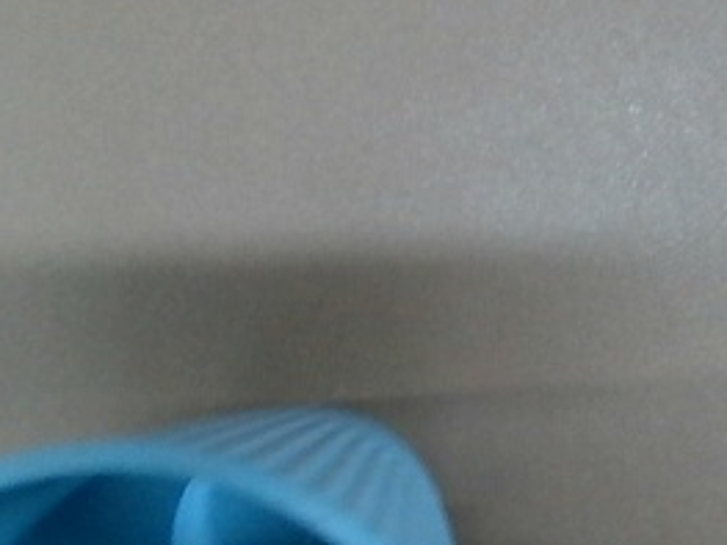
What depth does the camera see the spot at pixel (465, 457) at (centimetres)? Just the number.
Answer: 21.3
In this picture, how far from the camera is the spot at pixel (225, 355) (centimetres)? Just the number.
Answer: 21.9
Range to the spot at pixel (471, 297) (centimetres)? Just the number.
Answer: 21.1
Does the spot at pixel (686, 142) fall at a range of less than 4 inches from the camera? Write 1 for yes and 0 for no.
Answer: 0
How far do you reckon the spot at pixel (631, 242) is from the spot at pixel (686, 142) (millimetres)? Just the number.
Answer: 23
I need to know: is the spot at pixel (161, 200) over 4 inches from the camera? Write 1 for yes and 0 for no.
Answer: 1
